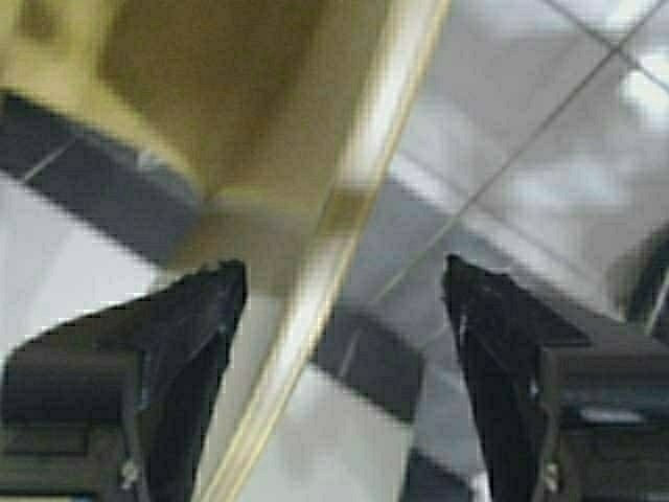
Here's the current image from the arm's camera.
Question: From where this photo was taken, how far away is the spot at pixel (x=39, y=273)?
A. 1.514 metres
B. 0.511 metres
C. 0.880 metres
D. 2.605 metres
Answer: C. 0.880 metres

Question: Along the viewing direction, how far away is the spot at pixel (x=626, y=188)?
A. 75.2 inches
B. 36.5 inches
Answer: B. 36.5 inches

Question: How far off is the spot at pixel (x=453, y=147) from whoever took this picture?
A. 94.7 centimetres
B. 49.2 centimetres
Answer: A. 94.7 centimetres

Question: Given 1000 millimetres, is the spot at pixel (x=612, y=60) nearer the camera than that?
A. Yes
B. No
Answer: A. Yes

